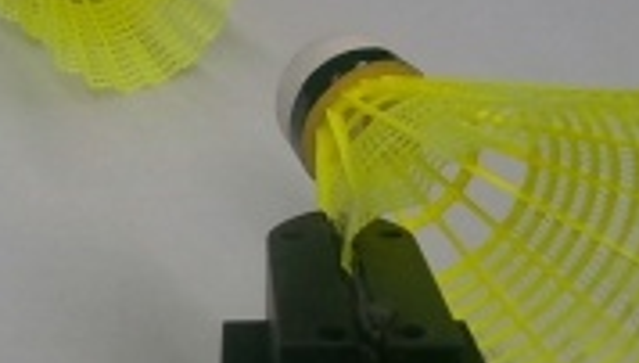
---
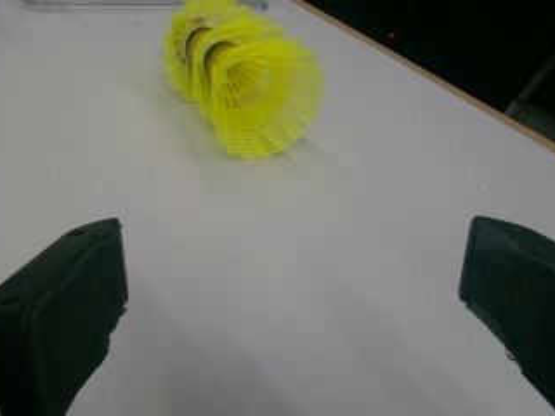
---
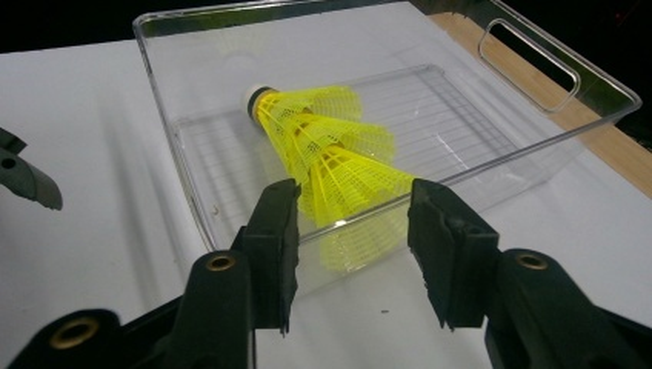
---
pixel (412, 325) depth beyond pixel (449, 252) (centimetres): 11
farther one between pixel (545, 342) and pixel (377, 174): pixel (377, 174)
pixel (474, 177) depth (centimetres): 14
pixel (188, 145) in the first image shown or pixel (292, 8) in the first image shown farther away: pixel (292, 8) in the first image shown
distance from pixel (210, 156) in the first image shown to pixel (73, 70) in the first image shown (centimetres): 5
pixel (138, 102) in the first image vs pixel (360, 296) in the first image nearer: pixel (360, 296) in the first image
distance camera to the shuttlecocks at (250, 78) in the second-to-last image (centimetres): 23
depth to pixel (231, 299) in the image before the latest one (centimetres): 14
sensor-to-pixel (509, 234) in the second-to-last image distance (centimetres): 8
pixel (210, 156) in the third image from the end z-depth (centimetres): 23
